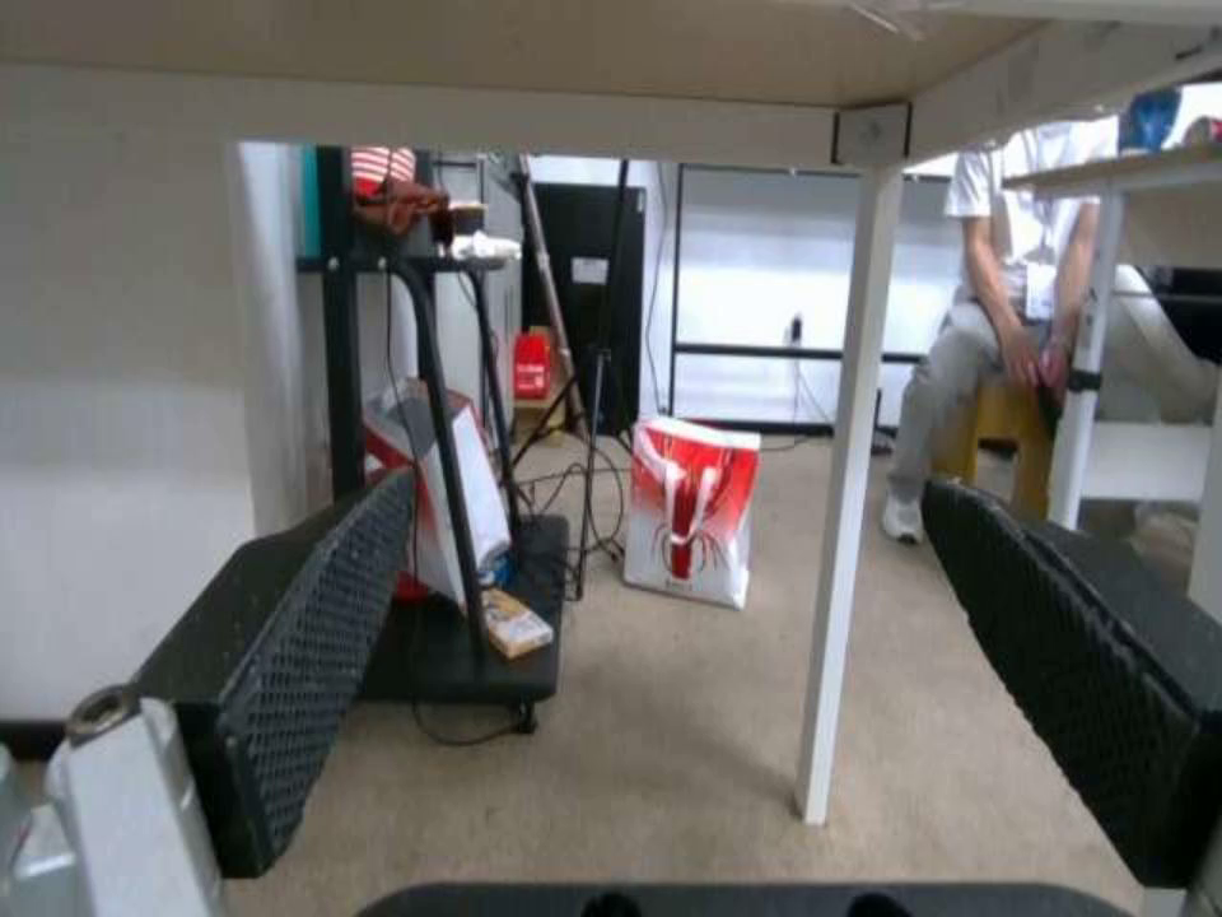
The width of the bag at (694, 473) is 0.3 metres.
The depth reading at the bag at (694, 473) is 1.4 metres.
